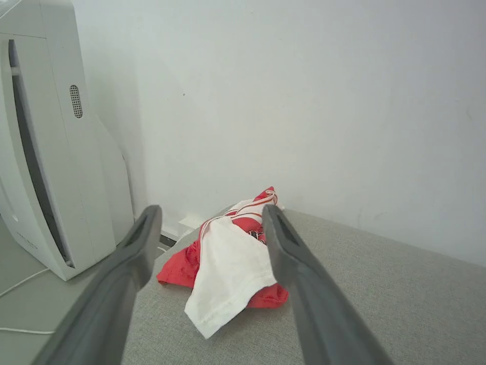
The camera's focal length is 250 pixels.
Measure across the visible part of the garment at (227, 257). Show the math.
Physical size ≈ 12.3 cm
Opposite edges: (209, 220), (251, 307)
Size in the image = √((251 − 209)² + (307 − 220)²) = 97 px
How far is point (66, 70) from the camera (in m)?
0.657
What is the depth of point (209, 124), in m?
0.714
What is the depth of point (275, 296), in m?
0.266
